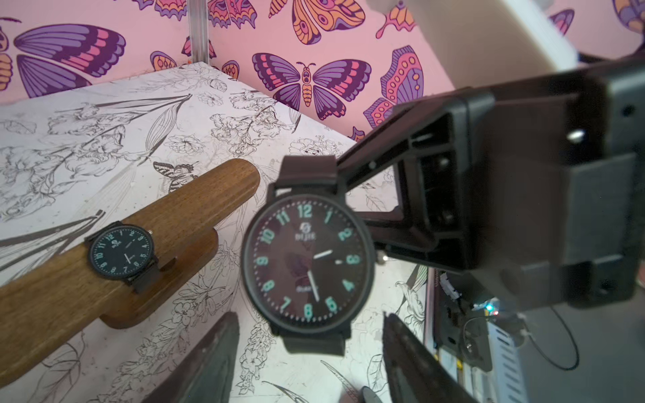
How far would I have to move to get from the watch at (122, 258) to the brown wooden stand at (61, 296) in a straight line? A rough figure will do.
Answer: 4 centimeters
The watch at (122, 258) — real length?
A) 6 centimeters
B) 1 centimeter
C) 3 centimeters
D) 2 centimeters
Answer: A
